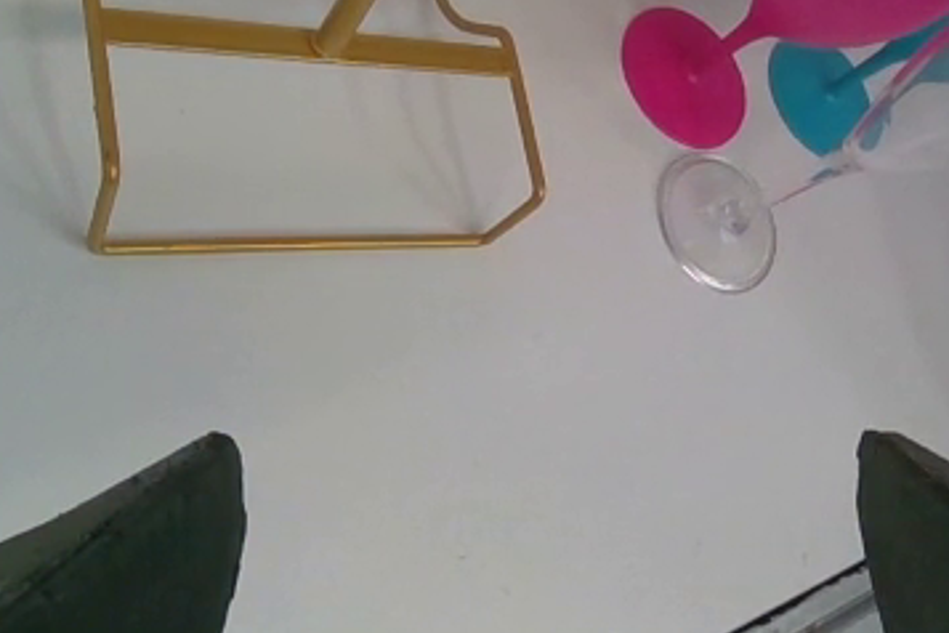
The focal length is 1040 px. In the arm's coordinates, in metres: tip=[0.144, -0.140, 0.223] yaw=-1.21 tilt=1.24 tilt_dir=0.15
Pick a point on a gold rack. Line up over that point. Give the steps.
Gold rack: pixel (110, 25)
Where the gripper would land: (198, 573)
Error right in the picture ≈ -0.052 m
Error up in the picture ≈ 0.156 m
Picture right, in the arm's axes = (cos(yaw), sin(yaw)) = (cos(-1.21), sin(-1.21)) = (0.353, -0.936)
Picture up, in the arm's axes = (-sin(yaw), cos(yaw)) = (0.936, 0.353)
Move = error right · picture right + error up · picture up = -0.052 · (0.353, -0.936) + 0.156 · (0.936, 0.353) = (0.128, 0.104) m
Goal = tip + move = (0.144, -0.140) + (0.128, 0.104) = (0.272, -0.036) m
Distance to move = √(0.128² + 0.104²) = 0.165 m
Lined up before moving (within 0.02 m)? 0.165 ≥ 0.02, so no
